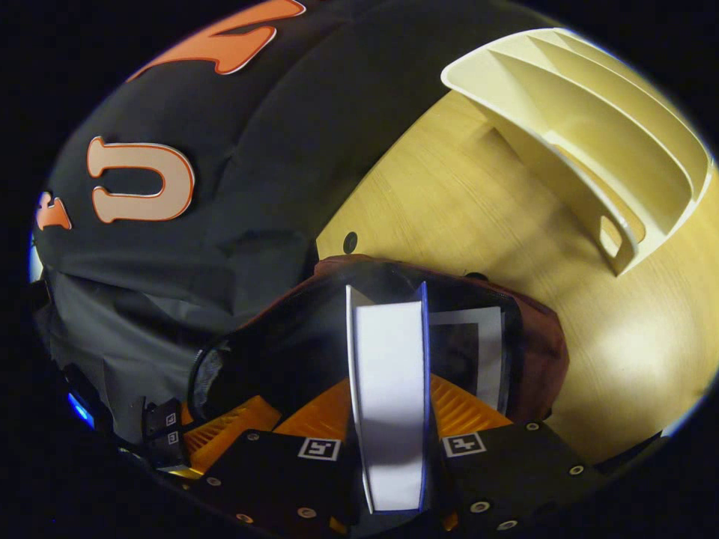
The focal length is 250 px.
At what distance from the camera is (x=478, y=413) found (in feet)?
0.262

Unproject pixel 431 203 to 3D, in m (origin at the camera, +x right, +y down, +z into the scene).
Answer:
(0.120, -0.128, 0.386)

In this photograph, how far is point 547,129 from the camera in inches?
7.66

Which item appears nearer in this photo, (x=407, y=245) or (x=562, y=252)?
(x=562, y=252)

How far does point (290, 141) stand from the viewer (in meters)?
0.378

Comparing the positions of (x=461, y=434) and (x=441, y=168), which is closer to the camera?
(x=461, y=434)

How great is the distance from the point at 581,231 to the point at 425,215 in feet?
0.839

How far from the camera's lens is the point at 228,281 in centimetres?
61.8

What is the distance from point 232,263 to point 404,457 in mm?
681

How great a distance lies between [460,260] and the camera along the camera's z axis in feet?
1.076

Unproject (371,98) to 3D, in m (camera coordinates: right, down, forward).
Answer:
(0.011, -0.358, 0.337)

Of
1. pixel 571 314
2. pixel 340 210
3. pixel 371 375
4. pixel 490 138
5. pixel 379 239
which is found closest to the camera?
pixel 371 375

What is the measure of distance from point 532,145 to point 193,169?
0.511 m

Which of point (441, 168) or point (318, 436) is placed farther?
point (441, 168)

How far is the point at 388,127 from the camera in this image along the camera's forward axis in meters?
0.422

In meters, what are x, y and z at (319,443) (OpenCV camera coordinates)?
(-0.016, 0.069, 0.063)

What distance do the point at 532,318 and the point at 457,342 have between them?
100 mm

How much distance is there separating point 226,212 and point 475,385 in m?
0.597

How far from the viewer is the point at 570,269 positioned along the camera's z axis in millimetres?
199

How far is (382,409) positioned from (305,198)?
533mm

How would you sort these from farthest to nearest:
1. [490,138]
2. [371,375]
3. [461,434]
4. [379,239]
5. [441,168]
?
1. [379,239]
2. [441,168]
3. [490,138]
4. [371,375]
5. [461,434]

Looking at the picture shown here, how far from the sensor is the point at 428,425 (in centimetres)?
8.4

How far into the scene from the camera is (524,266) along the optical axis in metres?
0.249
